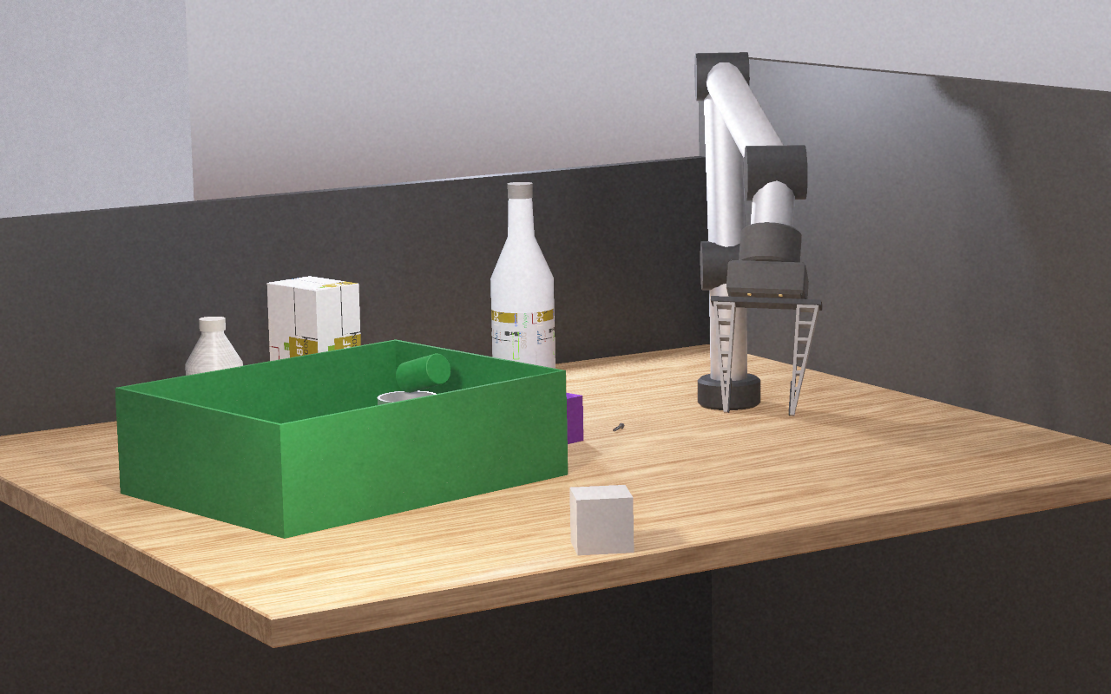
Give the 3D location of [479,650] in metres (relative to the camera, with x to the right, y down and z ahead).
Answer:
(-0.104, 0.415, 3.843)

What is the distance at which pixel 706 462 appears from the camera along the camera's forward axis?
3.215 metres

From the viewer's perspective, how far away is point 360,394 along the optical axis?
131.16 inches

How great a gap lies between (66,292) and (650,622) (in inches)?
39.92

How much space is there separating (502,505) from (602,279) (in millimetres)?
881

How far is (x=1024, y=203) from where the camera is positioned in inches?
131.87

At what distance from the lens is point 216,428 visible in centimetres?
296.5

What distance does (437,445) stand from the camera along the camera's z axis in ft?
9.938

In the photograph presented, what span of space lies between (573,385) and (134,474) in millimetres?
772

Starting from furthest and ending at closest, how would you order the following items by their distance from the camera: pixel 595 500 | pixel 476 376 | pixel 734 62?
pixel 734 62
pixel 476 376
pixel 595 500

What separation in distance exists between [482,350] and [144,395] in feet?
2.628

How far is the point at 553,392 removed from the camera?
313.7cm

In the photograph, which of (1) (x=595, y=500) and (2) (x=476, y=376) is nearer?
(1) (x=595, y=500)

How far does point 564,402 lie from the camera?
3151 mm

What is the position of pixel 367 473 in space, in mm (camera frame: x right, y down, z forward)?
(-198, 133, 2968)

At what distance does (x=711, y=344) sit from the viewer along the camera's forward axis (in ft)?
11.550

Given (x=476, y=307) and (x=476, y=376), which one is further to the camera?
(x=476, y=307)

